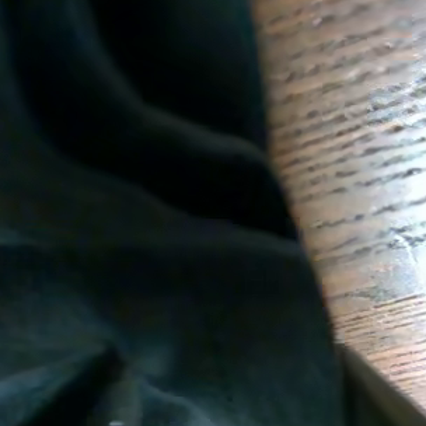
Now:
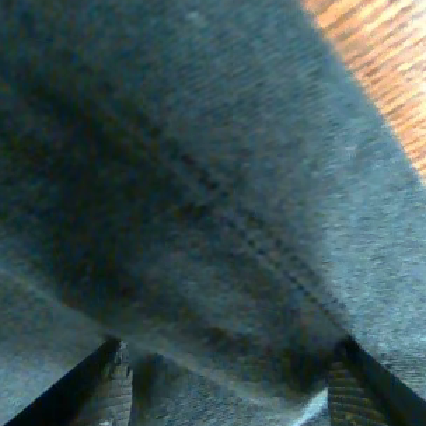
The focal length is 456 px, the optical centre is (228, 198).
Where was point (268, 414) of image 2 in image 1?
out of view
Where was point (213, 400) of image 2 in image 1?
out of view
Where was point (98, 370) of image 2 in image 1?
on the gripper
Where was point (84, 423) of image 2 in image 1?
on the gripper
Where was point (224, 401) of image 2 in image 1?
out of view
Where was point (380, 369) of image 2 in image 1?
on the gripper
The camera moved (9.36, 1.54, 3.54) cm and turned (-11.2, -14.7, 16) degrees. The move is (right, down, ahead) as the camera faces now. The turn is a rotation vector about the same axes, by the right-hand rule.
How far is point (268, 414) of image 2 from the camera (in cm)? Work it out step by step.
Match in image 1: out of view, so can't triangulate
Estimated depth ≈ 10.3 cm
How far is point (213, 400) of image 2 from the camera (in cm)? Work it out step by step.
Match in image 1: out of view, so can't triangulate
Estimated depth ≈ 10.1 cm
